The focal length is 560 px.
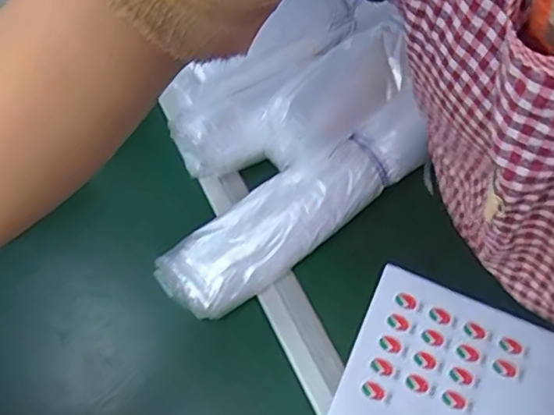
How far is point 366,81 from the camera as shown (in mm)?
548

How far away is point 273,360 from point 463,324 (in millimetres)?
222

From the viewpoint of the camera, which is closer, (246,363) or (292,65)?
(292,65)

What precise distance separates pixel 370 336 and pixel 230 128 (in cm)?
23.7

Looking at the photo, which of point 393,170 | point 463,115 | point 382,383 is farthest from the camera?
point 393,170

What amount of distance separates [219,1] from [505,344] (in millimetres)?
392

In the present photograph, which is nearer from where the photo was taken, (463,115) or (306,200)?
(463,115)

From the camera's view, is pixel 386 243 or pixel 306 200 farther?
pixel 386 243

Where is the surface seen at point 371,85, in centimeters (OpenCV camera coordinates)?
(9.3, -12.0, 55.0)

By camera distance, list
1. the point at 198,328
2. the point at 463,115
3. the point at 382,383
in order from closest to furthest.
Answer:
the point at 463,115, the point at 382,383, the point at 198,328

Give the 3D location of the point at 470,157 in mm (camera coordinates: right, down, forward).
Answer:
(133, -34, 384)

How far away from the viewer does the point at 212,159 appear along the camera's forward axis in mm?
547

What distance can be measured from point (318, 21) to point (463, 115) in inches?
10.89

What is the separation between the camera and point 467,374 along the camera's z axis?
49.5cm

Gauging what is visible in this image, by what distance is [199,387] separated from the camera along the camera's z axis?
61.5cm

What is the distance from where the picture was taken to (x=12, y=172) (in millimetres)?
268

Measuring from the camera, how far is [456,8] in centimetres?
28.8

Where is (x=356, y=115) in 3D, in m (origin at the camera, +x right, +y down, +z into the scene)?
(0.077, -0.088, 0.537)

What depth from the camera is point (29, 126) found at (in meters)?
0.268

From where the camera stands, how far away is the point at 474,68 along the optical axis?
301 millimetres

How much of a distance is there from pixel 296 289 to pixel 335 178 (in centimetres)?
11.1

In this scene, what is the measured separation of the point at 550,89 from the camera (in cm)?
20.7

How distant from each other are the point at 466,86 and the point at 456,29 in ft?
0.116
